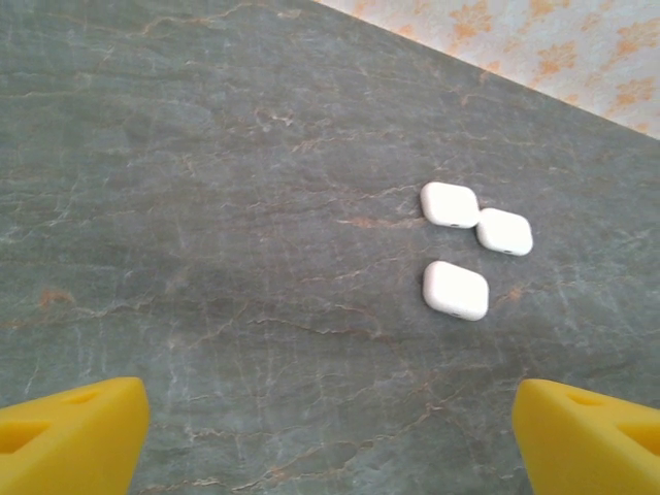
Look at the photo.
How far away does the spot at pixel (522,344) sit from the point where this was shot?
36.3 cm
Report the depth value at the spot at pixel (292,318).
30.4 cm
Is distance camera to the spot at pixel (122,135) smaller than 20 cm?
no
Tell me whether the spot at pixel (415,126) is closer to the camera than the spot at pixel (623,472).
no
